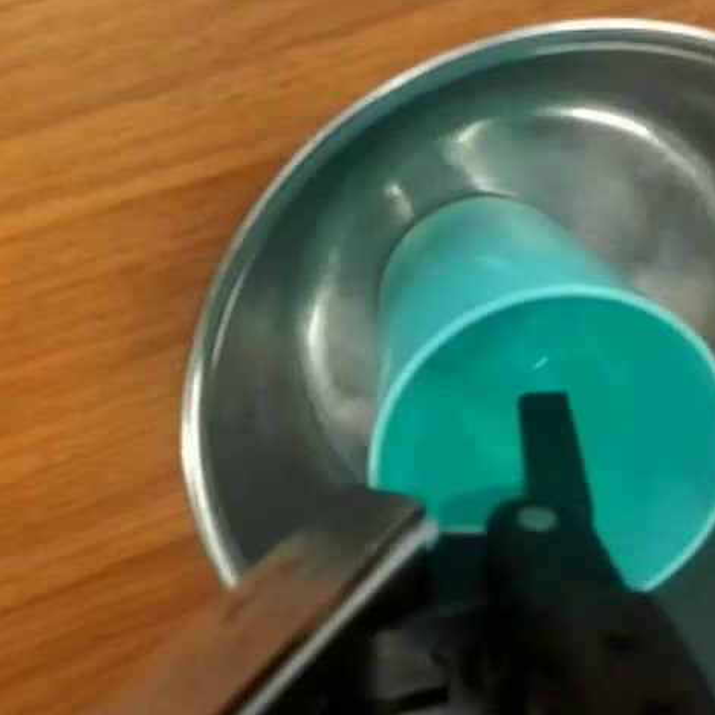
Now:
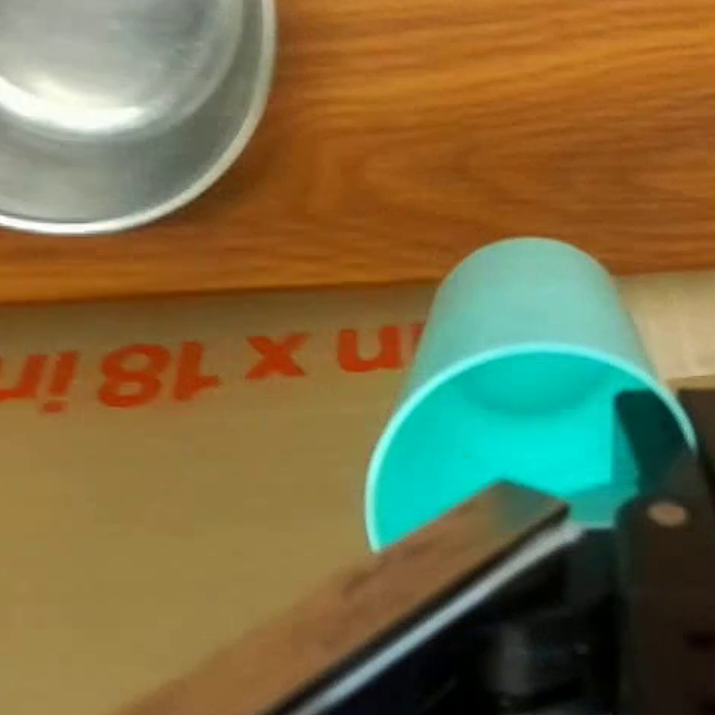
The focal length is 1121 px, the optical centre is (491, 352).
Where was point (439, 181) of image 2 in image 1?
out of view
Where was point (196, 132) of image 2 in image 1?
out of view
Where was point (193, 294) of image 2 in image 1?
out of view
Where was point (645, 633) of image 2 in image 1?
on the gripper
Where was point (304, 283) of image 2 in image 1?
out of view
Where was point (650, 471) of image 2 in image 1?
on the gripper
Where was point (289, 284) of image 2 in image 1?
out of view
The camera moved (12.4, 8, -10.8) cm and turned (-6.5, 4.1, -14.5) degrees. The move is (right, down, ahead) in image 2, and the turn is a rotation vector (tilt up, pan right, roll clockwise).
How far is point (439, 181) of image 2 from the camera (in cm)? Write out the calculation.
In image 1: out of view, so can't triangulate
Depth: about 35.8 cm
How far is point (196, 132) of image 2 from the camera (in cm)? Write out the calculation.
In image 1: out of view, so can't triangulate
Depth: about 31.9 cm
